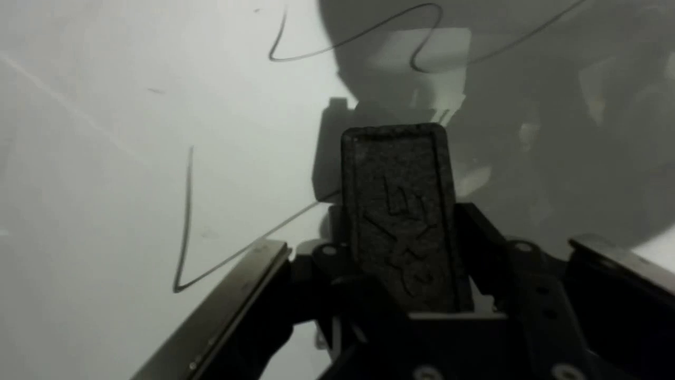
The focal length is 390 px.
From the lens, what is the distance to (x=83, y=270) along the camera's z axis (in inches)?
9.55

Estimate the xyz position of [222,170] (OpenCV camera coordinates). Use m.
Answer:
(-0.071, -0.012, 0.241)

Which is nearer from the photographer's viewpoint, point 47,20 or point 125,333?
point 125,333

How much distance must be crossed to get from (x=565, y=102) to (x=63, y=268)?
317 mm

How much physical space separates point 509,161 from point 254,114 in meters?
0.156

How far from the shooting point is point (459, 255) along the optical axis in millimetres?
154

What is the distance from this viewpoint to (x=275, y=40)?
0.266m

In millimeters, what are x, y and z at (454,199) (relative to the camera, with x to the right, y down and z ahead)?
(51, 4, 167)

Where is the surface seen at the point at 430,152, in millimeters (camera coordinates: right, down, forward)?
(43, -17, 177)

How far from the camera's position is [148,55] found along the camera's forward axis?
0.926ft

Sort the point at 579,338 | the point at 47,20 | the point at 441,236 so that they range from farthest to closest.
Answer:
the point at 47,20, the point at 441,236, the point at 579,338

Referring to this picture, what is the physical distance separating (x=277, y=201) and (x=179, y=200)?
0.211 feet

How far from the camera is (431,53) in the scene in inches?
9.44

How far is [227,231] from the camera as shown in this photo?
0.749 feet

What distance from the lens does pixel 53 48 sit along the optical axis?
30.5 cm

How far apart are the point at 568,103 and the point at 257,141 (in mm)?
181

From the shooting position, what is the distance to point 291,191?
0.749ft

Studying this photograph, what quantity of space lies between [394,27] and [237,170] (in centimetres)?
13.6

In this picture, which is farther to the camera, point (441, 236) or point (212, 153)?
point (212, 153)

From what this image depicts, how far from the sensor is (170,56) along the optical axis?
27.8cm

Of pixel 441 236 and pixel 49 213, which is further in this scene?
pixel 49 213

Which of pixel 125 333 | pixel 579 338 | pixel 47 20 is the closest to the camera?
pixel 579 338
